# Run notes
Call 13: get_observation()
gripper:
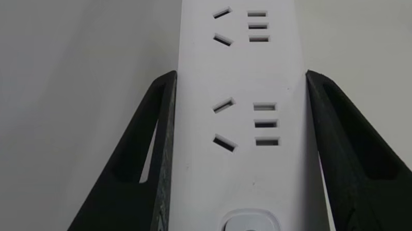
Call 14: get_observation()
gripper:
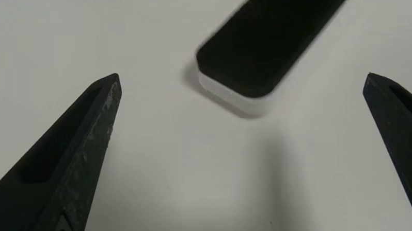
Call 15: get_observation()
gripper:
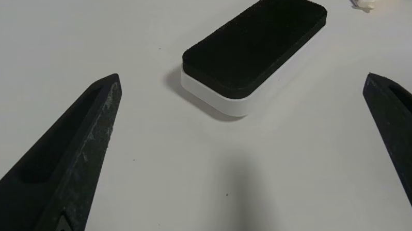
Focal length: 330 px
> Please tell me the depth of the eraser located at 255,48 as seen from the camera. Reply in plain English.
Maybe 22.7 centimetres.
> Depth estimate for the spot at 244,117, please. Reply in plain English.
Estimated at 22.9 centimetres.
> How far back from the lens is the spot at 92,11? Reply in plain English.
Close to 31.6 centimetres.
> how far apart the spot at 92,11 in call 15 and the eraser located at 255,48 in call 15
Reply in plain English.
roughly 17.8 centimetres
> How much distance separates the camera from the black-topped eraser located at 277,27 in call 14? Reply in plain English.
Its depth is about 20.3 centimetres.
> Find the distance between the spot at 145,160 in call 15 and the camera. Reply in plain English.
Roughly 20.9 centimetres from the viewpoint.
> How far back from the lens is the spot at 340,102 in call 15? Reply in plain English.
I'd estimate 23.7 centimetres.
